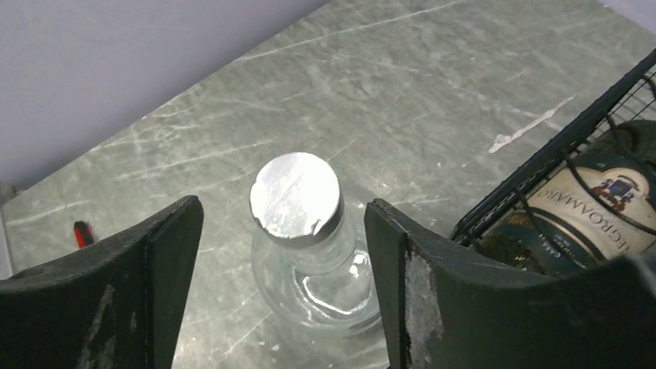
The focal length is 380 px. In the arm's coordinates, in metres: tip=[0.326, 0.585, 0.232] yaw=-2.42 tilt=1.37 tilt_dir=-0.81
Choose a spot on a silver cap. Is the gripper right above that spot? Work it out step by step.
Silver cap: at (295, 190)
Going straight down, the gripper lands at: (283, 206)
Gap right in the picture ≈ 0.008 m
Gap up in the picture ≈ -0.002 m
Picture right, in the arm's axes = (cos(yaw), sin(yaw)) = (cos(-2.42), sin(-2.42)) = (-0.751, -0.661)
Picture up, in the arm's axes = (-sin(yaw), cos(yaw)) = (0.661, -0.751)
Move = gap right · picture right + gap up · picture up = 0.008 · (-0.751, -0.661) + (-0.002) · (0.661, -0.751) = (-0.007, -0.004) m
New position = tip + move = (0.326, 0.585) + (-0.007, -0.004) = (0.319, 0.581) m
Distance to move = √((-0.007)² + (-0.004)²) = 0.008 m
Lined up (within 0.02 m)? 0.008 < 0.02, so yes
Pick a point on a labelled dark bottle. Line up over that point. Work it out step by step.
Labelled dark bottle: at (575, 235)
Going straight down, the gripper lands at: (283, 206)
Gap right in the picture ≈ 0.170 m
Gap up in the picture ≈ 0.019 m, ignoring height (the point only appears below the landing spot because of the viewpoint)
Picture right, in the arm's axes = (cos(yaw), sin(yaw)) = (cos(-2.42), sin(-2.42)) = (-0.751, -0.661)
Picture up, in the arm's axes = (-sin(yaw), cos(yaw)) = (0.661, -0.751)
Move = gap right · picture right + gap up · picture up = 0.170 · (-0.751, -0.661) + 0.019 · (0.661, -0.751) = (-0.115, -0.127) m
New position = tip + move = (0.326, 0.585) + (-0.115, -0.127) = (0.211, 0.458) m
Distance to move = √((-0.115)² + (-0.127)²) = 0.171 m
Lined up before moving (within 0.02 m)? 0.171 ≥ 0.02, so no
